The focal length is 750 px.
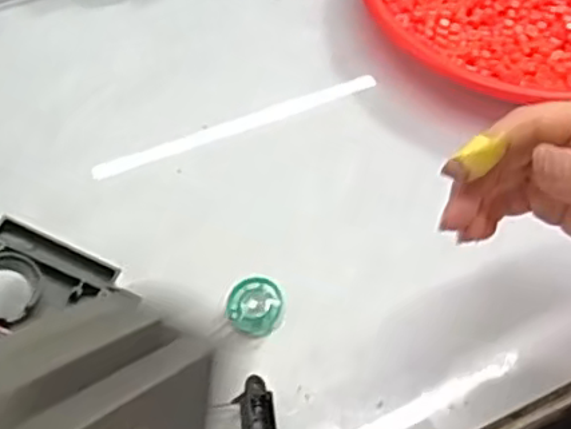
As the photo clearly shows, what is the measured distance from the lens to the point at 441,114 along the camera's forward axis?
44.5cm

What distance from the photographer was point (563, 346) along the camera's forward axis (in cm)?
37.8

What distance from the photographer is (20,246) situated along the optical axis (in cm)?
39.5

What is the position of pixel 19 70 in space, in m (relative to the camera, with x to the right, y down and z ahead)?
(-0.171, -0.096, 0.519)

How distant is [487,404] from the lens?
14.71 inches

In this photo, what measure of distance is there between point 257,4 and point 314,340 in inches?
10.05

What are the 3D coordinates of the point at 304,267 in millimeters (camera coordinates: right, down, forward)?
(12, 30, 429)

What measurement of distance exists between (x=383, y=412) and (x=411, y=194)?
128mm

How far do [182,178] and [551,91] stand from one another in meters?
0.23

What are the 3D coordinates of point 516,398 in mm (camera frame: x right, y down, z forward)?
(116, 93, 373)

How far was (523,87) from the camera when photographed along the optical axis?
43.5cm

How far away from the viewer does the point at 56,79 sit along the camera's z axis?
1.707 feet

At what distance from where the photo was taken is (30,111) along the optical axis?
51.2 centimetres

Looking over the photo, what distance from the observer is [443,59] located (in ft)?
1.49

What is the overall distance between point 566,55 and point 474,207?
0.21 meters

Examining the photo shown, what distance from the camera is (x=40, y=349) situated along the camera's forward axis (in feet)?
0.56

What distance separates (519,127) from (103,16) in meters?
0.34

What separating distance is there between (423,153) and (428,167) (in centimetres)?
1.1
